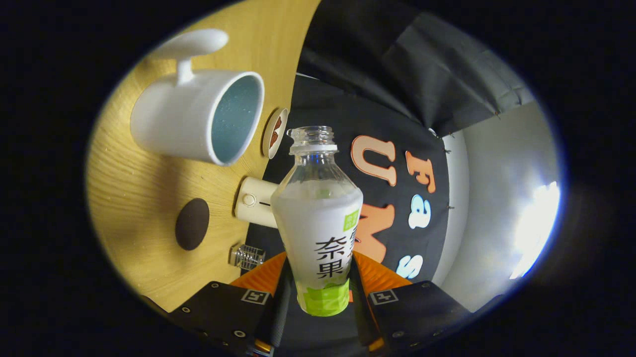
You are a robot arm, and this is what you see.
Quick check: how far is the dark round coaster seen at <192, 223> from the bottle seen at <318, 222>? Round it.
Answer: About 10 in.
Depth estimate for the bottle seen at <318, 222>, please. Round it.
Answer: About 3 in.
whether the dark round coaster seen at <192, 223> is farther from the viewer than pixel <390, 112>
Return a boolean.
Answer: False
